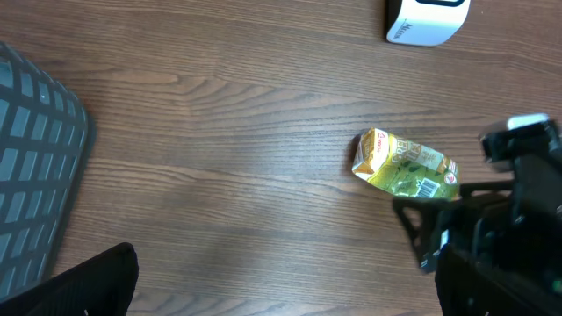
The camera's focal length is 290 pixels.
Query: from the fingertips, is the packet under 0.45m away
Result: Yep.
